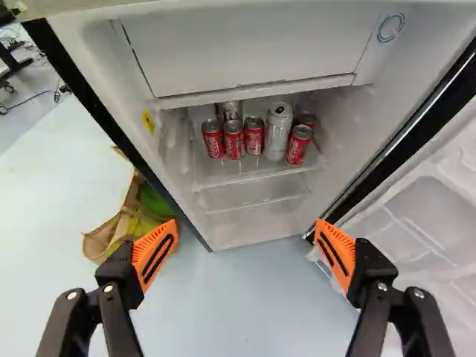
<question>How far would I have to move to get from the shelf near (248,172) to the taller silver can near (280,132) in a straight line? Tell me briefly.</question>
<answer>Roughly 5.2 inches.</answer>
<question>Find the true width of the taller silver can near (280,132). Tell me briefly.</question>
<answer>I'd put it at 2.5 inches.</answer>
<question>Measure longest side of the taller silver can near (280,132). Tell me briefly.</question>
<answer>6.2 inches, roughly.</answer>
